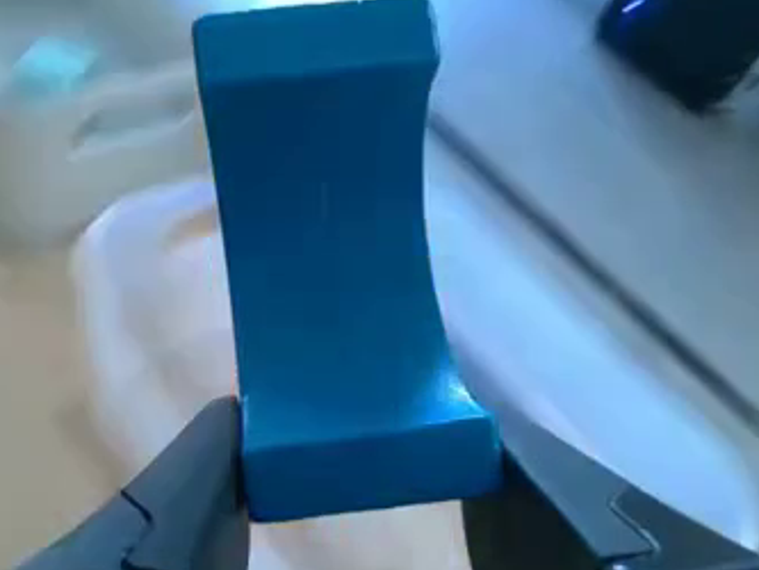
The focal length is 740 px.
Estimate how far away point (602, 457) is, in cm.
26.7
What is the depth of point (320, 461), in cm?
8.5
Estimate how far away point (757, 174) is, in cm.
229.9
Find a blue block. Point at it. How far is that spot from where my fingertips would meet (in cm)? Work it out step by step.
Where the fingertips would meet: at (350, 429), depth ≈ 10.9 cm
Blue block: at (370, 436), depth ≈ 8.5 cm
Forward = object depth − fingertip depth = 8.5 − 10.9 = -2.4 cm
Right of the fingertips ≈ 0.0 cm
Down from the fingertips ≈ -0.3 cm
Straight-line distance = √(forward² + right² + down²) = √((-2.4)² + 0.0² + (-0.3)²) = 2.4 cm
